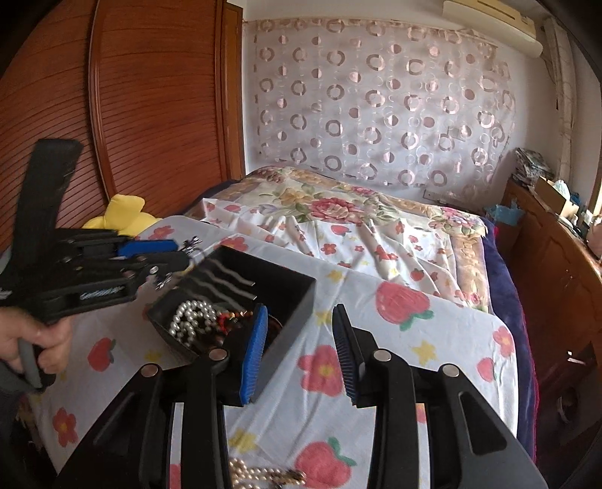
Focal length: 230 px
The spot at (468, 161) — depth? I'd estimate 1.371 meters.
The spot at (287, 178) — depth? I'd estimate 1.217 meters.
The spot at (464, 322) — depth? I'd estimate 0.241 meters.
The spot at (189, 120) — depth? I'd estimate 0.879 meters.
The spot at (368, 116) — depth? I'd estimate 1.556 meters.
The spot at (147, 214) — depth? I'd estimate 0.645 meters.
